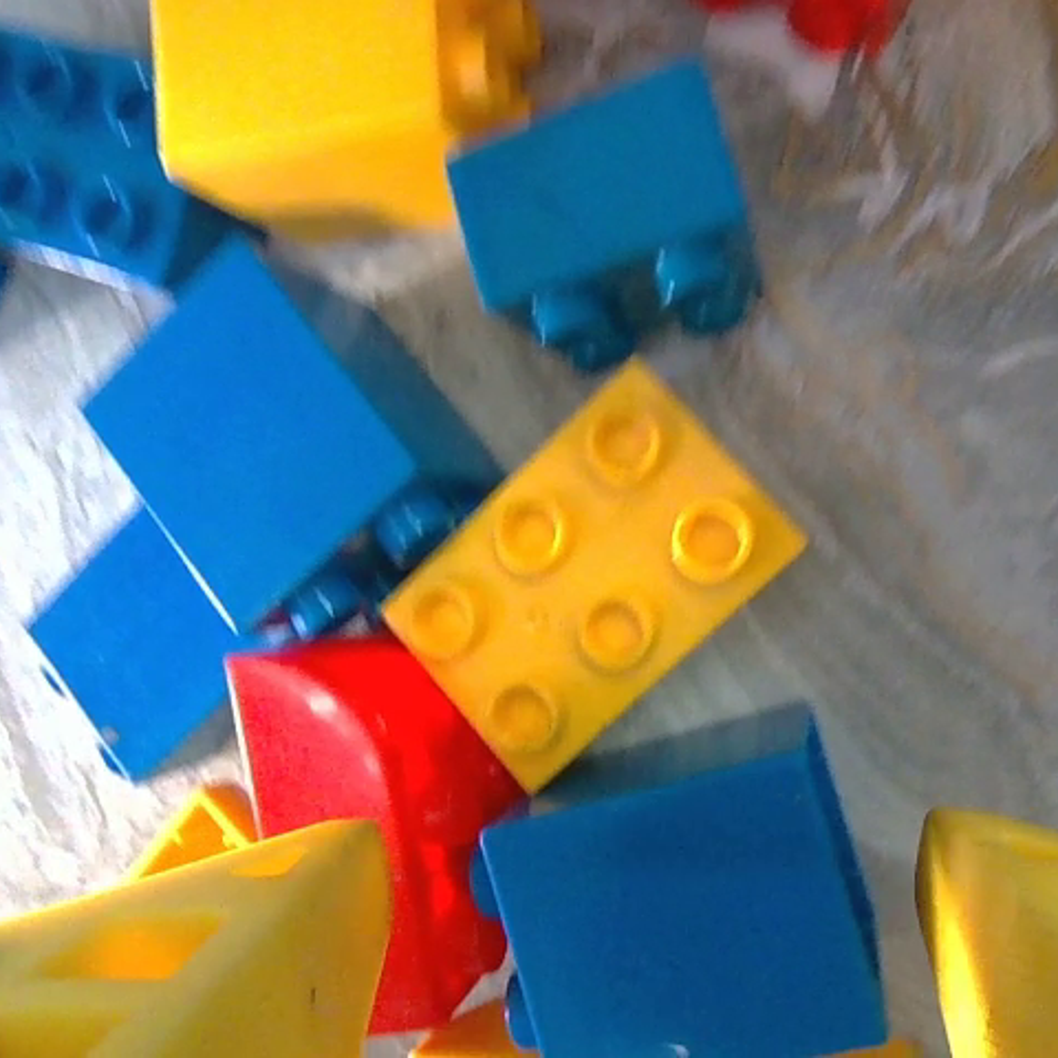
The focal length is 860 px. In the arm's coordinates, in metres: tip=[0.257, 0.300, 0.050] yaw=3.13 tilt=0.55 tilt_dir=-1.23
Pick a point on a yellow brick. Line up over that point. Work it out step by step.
Yellow brick: at (613, 552)
Going straight down, the gripper lands at: (654, 855)
Offset right in the picture ≈ -0.006 m
Offset up in the picture ≈ 0.034 m
Picture right, in the arm's axes = (cos(yaw), sin(yaw)) = (cos(3.13), sin(3.13)) = (-1.000, 0.012)
Picture up, in the arm's axes = (-sin(yaw), cos(yaw)) = (-0.012, -1.000)
Move = offset right × picture right + offset up × picture up = -0.006 × (-1.000, 0.012) + 0.034 × (-0.012, -1.000) = (0.006, -0.034) m
Target = tip + move = (0.257, 0.300) + (0.006, -0.034) = (0.263, 0.266) m
Distance to move = √(0.006² + (-0.034)²) = 0.035 m
Lined up already (within 0.02 m)? 0.035 ≥ 0.02, so no
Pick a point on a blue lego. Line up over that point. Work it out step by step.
Blue lego: at (605, 221)
Going straight down, the gripper lands at: (654, 855)
Offset right in the picture ≈ -0.004 m
Offset up in the picture ≈ 0.070 m
Picture right, in the arm's axes = (cos(yaw), sin(yaw)) = (cos(3.13), sin(3.13)) = (-1.000, 0.012)
Picture up, in the arm's axes = (-sin(yaw), cos(yaw)) = (-0.012, -1.000)
Move = offset right × picture right + offset up × picture up = -0.004 × (-1.000, 0.012) + 0.070 × (-0.012, -1.000) = (0.003, -0.070) m
Target = tip + move = (0.257, 0.300) + (0.003, -0.070) = (0.260, 0.230) m
Distance to move = √(0.003² + (-0.070)²) = 0.070 m
Lined up already (within 0.02 m)? 0.070 ≥ 0.02, so no
